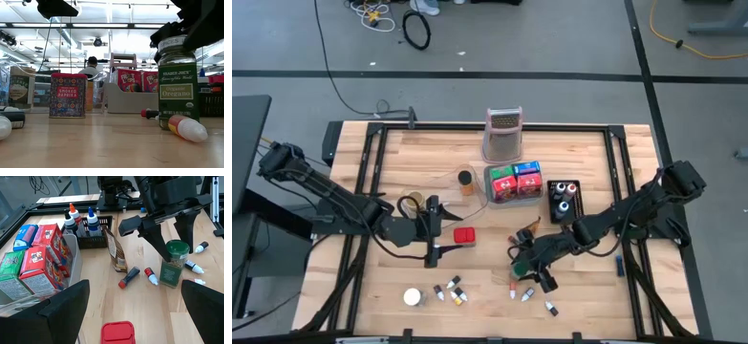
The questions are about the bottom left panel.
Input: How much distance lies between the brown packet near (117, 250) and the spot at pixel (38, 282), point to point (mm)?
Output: 171 mm.
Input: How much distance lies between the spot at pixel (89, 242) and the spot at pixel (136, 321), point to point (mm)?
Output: 260 mm.
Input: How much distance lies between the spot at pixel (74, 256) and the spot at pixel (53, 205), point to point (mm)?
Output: 389 mm.
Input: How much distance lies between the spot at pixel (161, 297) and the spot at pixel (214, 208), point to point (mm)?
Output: 398 mm.
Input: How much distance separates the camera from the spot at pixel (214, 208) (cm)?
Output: 49.8 cm.
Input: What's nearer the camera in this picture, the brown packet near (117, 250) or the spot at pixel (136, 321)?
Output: The spot at pixel (136, 321).
